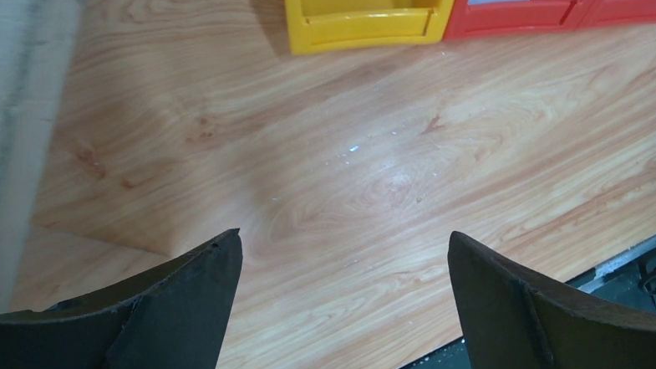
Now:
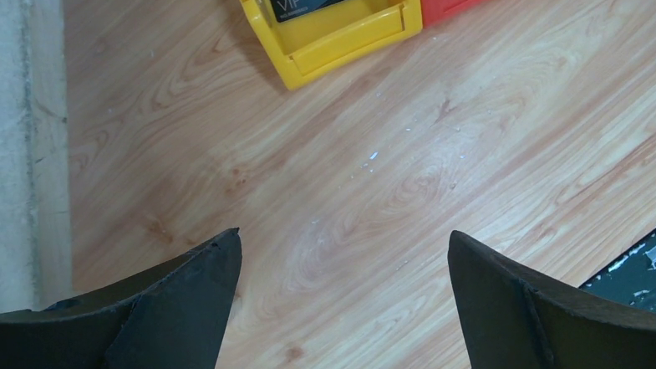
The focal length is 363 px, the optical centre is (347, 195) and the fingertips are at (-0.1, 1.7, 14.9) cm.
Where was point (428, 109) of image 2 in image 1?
[418, 119]
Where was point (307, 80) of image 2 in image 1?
[313, 51]
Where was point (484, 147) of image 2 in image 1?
[456, 171]
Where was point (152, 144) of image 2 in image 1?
[109, 59]
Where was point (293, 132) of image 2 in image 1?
[279, 99]
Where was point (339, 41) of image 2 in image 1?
[361, 23]
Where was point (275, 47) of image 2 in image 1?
[296, 4]
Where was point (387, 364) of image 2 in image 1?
[309, 357]
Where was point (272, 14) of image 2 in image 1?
out of view
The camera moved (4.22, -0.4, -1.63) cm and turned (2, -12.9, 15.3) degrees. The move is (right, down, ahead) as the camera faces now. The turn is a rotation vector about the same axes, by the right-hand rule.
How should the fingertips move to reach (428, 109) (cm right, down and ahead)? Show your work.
Match in image 1: (418, 119)
Lens distortion: small
With the camera's turn undone = (418, 119) rotated by (-2, 12.9, -15.3) degrees = (483, 99)
Disparity in x = 483 - 428 = 55 px
Pixels from centre = 483 - 347 = 136 px
Depth = (focal length · move right - pixels from centre · move ahead) / disparity = (363 · 4.22 - 136 · (-1.63)) / 55 = (1531.86 - (-221.68)) / 55 = 1753.54 / 55 = 31.9 cm
Right of the camera = (x - centre x) · depth / focal length = (428 - 347) · 31.9 / 363 = 7.1 cm
Down from the camera = (y - centre y) · depth / focal length = (109 - 195) · 31.9 / 363 = -7.6 cm
From the fingertips = (right, down, depth) - fingertips = (7.1, -7.6, 31.9) - (-0.1, 1.7, 14.9) = (7.2, -9.3, 17.0) cm
If I closed now, would that point be between the fingertips? no
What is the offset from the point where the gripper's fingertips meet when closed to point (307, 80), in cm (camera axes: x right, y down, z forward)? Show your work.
Match in image 1: (313, 51)
Lens distortion: small
With the camera's turn undone = (313, 51) rotated by (-2, 12.9, -15.3) degrees = (359, 69)
Disparity in x = 359 - 307 = 52 px
Pixels from centre = 359 - 347 = 12 px
Depth = (focal length · move right - pixels from centre · move ahead) / disparity = (363 · 4.22 - 12 · (-1.63)) / 52 = (1531.86 - (-19.56)) / 52 = 1551.42 / 52 = 29.8 cm
Right of the camera = (x - centre x) · depth / focal length = (307 - 347) · 29.8 / 363 = -3.3 cm
Down from the camera = (y - centre y) · depth / focal length = (80 - 195) · 29.8 / 363 = -9.4 cm
From the fingertips = (right, down, depth) - fingertips = (-3.3, -9.4, 29.8) - (-0.1, 1.7, 14.9) = (-3.2, -11.1, 14.9) cm
If I closed now, would that point be between the fingertips? no
